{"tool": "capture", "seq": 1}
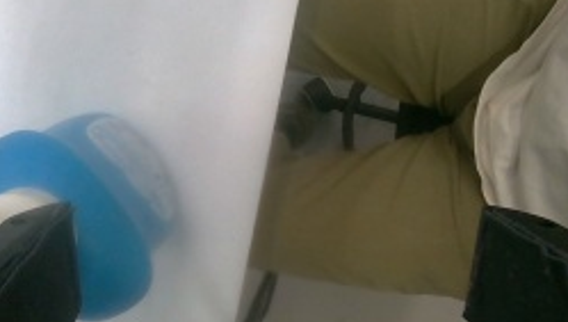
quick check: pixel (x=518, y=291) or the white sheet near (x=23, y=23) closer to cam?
pixel (x=518, y=291)
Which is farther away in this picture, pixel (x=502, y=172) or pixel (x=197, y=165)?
pixel (x=502, y=172)
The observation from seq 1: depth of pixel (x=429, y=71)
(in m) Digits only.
0.514
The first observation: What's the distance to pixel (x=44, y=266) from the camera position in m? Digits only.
0.082
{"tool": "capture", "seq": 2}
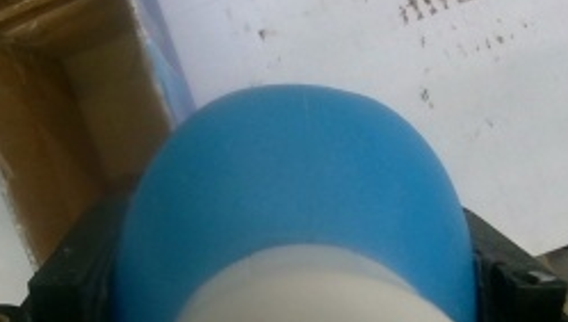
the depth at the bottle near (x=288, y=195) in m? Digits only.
0.074
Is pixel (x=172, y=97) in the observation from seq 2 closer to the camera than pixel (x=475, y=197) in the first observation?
Yes
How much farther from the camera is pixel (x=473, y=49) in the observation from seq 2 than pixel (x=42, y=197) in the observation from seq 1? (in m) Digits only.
0.285
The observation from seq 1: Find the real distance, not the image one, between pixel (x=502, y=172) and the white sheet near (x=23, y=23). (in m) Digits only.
0.413
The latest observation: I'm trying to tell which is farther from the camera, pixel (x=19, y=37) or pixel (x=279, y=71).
pixel (x=279, y=71)
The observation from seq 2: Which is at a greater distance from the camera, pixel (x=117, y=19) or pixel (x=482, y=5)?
pixel (x=482, y=5)
